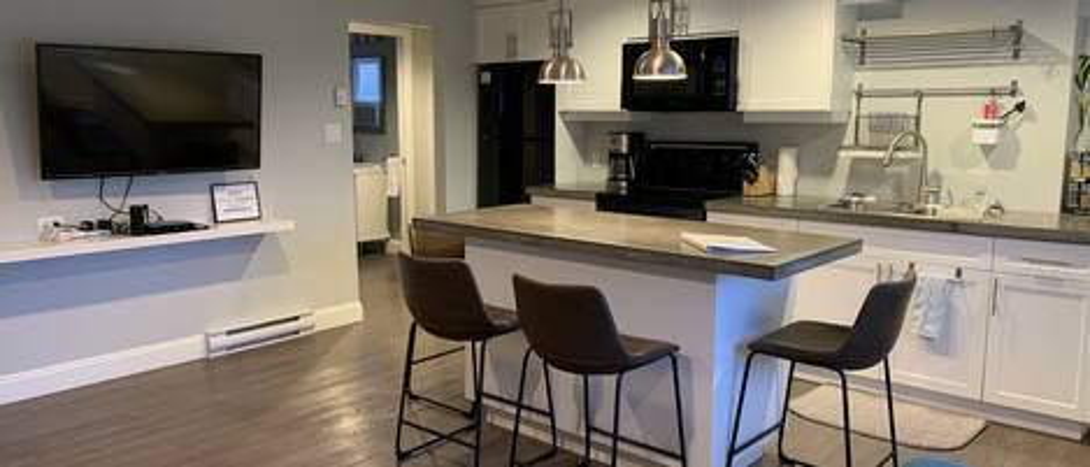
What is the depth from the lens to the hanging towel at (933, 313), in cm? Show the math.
Edges: (934, 277), (931, 342)
Physical span parallel to the image plane: about 28.9 cm
Apparent span = sqrt((934 - 931)^2 + (342 - 277)^2) = 65 px
Focal length: about 860 px
Distance = focal length * physical span / apparent span = 860 * 28.9 / 65 = 382.4 cm
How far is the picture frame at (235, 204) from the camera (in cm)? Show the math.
Edges: (210, 202), (260, 202)
Physical span parallel to the image plane: about 27.8 cm
Apparent span = 260 - 210 = 50 px
Distance = focal length * physical span / apparent span = 860 * 27.8 / 50 = 478.2 cm
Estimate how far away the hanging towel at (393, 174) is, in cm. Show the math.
Edges: (393, 155), (393, 197)
Physical span parallel to the image plane: about 36.3 cm
Apparent span = 197 - 155 = 42 px
Distance = focal length * physical span / apparent span = 860 * 36.3 / 42 = 743.3 cm
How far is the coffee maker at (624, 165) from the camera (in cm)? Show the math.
Edges: (626, 130), (624, 192)
Physical span parallel to the image plane: about 40.7 cm
Apparent span = sqrt((626 - 624)^2 + (192 - 130)^2) = 62 px
Distance = focal length * physical span / apparent span = 860 * 40.7 / 62 = 564.5 cm
